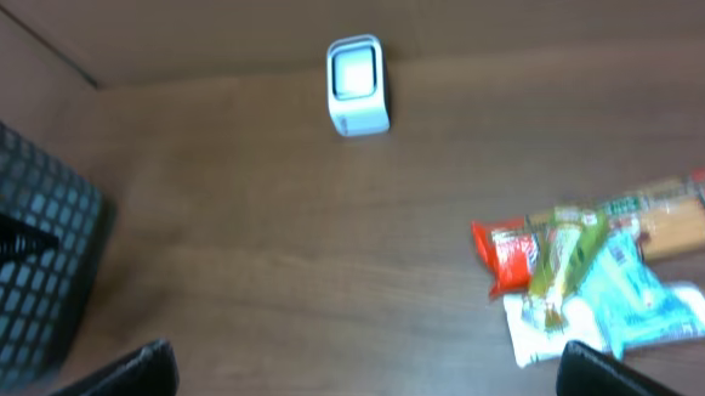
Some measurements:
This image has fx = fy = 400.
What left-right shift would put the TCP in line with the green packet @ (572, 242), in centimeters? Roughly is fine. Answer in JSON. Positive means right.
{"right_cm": 21}
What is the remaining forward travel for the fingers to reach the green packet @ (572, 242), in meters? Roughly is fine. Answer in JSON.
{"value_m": 0.28}
